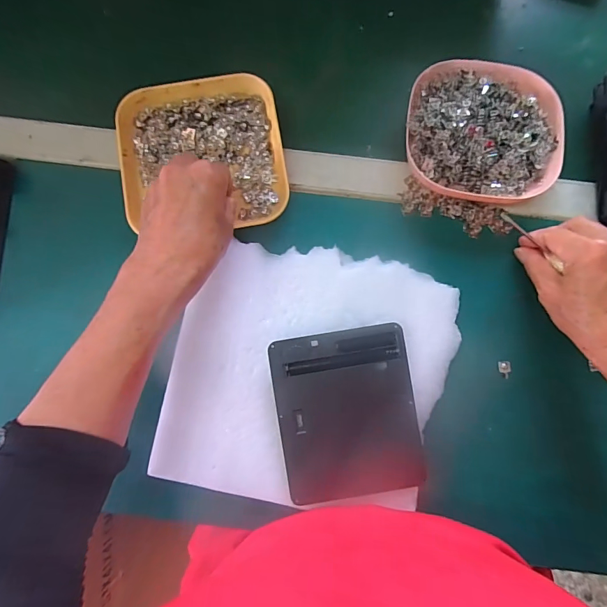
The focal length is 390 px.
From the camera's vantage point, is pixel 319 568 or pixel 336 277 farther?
pixel 336 277

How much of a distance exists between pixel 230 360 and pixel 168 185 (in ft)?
0.49

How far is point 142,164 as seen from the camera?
367mm

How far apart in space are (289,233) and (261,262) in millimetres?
38

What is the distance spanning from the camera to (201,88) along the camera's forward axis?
0.37 metres

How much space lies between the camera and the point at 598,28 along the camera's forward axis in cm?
39.2

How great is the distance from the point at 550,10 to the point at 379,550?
519 millimetres

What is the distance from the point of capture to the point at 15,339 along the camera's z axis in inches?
14.52

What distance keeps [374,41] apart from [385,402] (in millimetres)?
353

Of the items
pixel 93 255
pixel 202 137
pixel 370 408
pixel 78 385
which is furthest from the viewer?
pixel 93 255

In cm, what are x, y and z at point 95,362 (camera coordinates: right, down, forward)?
(-13.0, 3.7, 24.5)

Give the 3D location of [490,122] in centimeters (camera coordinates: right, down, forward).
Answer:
(16.5, -16.0, 34.8)

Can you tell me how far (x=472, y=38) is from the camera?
1.318 ft

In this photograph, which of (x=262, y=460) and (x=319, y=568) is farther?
(x=262, y=460)

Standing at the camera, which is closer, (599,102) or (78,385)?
(78,385)

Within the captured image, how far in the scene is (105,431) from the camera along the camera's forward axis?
0.789 ft

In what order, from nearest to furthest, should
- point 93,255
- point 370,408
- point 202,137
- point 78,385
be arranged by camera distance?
point 78,385 < point 370,408 < point 202,137 < point 93,255

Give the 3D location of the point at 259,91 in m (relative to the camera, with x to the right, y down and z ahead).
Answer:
(-0.042, -0.199, 0.370)

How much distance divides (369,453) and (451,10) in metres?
0.44

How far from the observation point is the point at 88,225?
1.337 ft

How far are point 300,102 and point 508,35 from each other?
0.721 feet

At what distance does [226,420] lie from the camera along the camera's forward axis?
13.02 inches

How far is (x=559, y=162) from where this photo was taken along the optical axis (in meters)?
0.34
